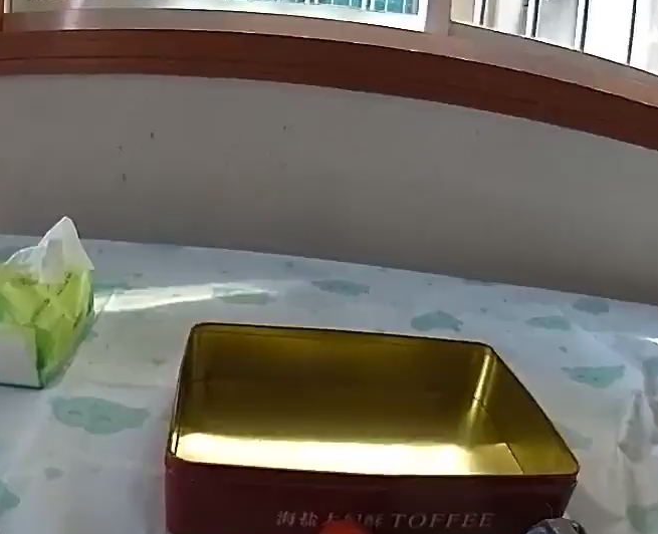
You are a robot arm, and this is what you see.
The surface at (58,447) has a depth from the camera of 352 mm.
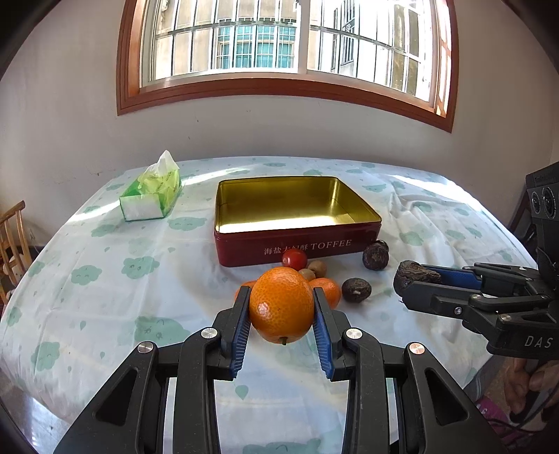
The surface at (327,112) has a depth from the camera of 707 mm.
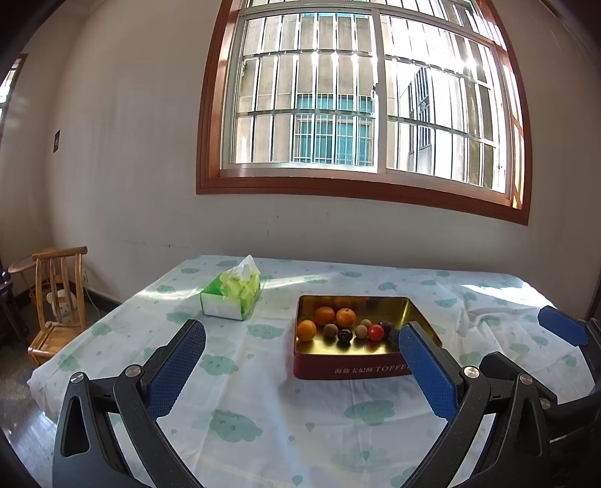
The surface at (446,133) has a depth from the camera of 862 mm.
